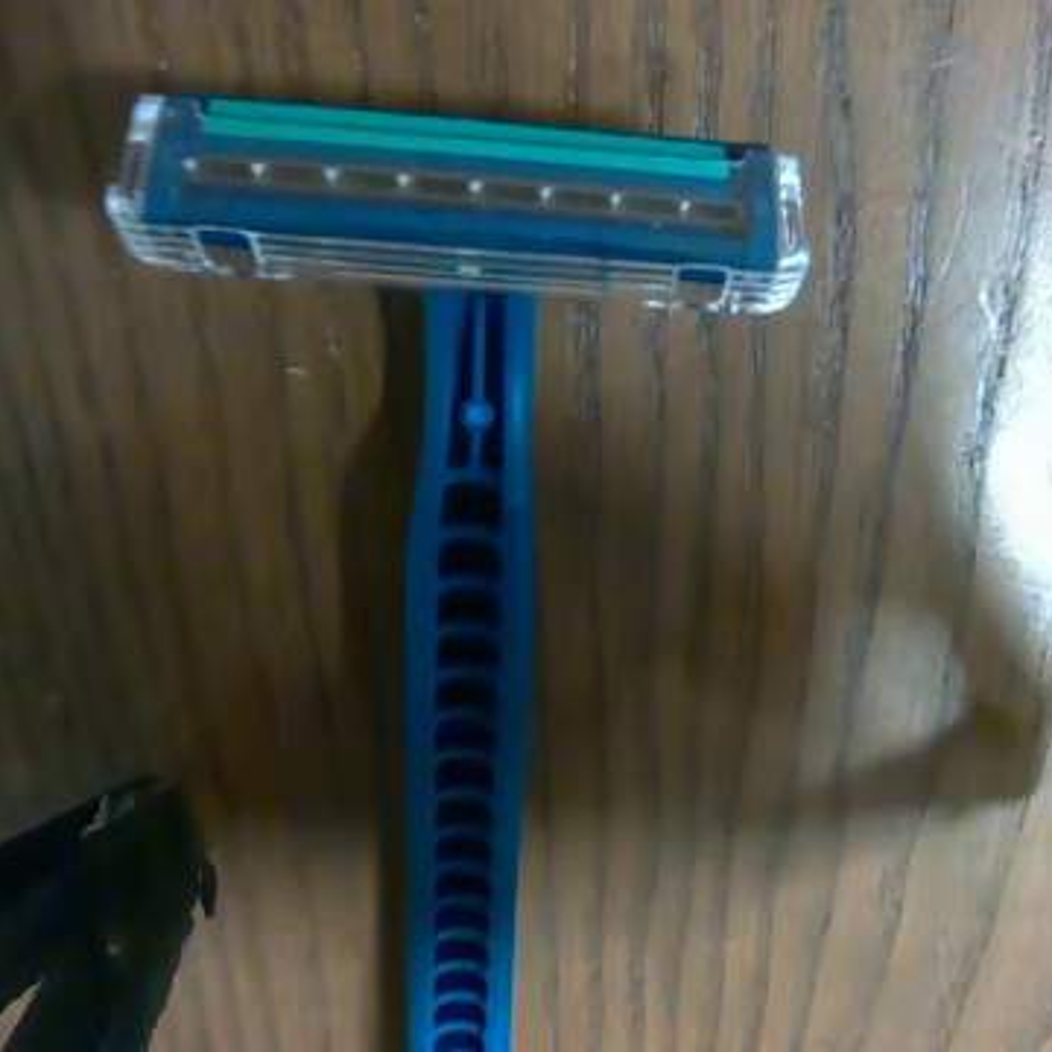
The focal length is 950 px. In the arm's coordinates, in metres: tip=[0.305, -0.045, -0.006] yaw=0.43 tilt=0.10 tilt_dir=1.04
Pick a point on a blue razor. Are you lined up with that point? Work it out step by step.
Blue razor: at (466, 729)
Where the gripper would land: (633, 818)
Offset right in the image ~ -0.017 m
Offset up in the image ~ 0.016 m
Image right, in the arm's axes = (cos(yaw), sin(yaw)) = (cos(0.43), sin(0.43)) = (0.909, 0.417)
Image up, in the arm's axes = (-sin(yaw), cos(yaw)) = (-0.417, 0.909)
Move = offset right * image right + offset up * image up = -0.017 * (0.909, 0.417) + 0.016 * (-0.417, 0.909) = (-0.022, 0.007) m
New position = tip + move = (0.305, -0.045) + (-0.022, 0.007) = (0.283, -0.038) m
Length of the move = sqrt((-0.022)**2 + 0.007**2) = 0.023 m
Lined up (within 0.02 m)? 0.023 >= 0.02, so no
